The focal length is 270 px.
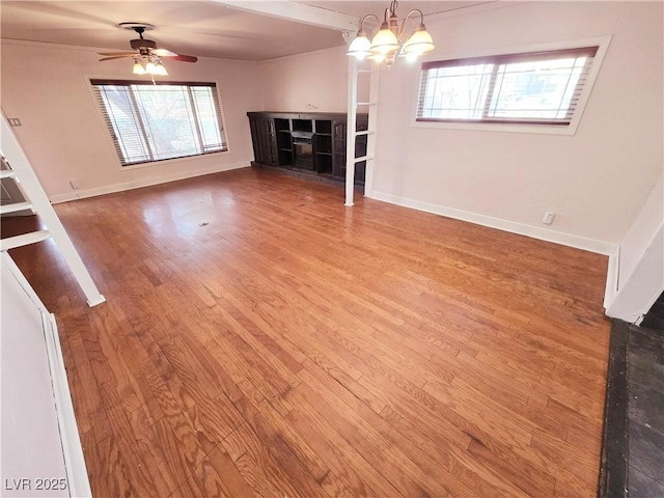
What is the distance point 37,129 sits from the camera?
13.6 ft

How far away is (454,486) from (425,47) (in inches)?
92.8

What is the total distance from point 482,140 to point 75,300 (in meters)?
4.42

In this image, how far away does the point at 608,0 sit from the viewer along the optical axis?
2.24 m

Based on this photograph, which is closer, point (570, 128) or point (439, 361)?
point (439, 361)

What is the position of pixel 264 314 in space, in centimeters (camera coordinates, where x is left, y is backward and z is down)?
(53, -208, 51)

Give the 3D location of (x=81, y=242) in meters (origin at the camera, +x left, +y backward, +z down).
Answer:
(3.02, -3.24, -0.08)

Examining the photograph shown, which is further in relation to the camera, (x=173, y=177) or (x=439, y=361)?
(x=173, y=177)

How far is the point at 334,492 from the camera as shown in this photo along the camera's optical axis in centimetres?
113

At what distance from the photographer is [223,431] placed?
1.34 meters

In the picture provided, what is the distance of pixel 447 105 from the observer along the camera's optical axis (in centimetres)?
335

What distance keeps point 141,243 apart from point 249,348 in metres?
2.31

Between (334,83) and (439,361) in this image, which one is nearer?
(439,361)

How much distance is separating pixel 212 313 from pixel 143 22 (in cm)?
360

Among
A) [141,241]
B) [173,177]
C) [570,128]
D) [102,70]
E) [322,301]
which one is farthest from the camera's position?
[173,177]

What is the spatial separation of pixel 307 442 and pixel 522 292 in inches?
82.3

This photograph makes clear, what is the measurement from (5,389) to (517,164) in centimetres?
413

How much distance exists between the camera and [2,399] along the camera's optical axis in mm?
868

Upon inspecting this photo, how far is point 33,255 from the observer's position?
2990 millimetres

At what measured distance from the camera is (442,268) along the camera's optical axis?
2.66 metres

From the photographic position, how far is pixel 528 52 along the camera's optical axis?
2.67 meters

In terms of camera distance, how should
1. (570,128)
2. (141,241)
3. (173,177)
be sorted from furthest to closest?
(173,177) > (141,241) > (570,128)

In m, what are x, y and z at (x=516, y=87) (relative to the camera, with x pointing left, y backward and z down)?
(-1.96, -2.85, -1.71)
